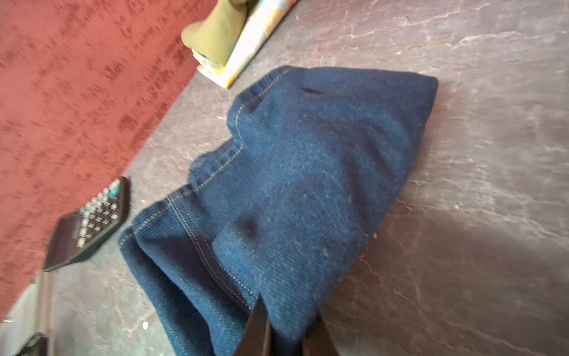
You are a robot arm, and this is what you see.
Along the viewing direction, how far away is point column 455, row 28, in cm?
18.9cm
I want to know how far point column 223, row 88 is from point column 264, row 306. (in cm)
37.6cm
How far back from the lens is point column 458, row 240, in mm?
125mm
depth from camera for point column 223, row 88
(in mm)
377mm
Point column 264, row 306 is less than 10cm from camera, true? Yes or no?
yes
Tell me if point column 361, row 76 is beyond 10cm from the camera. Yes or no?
yes
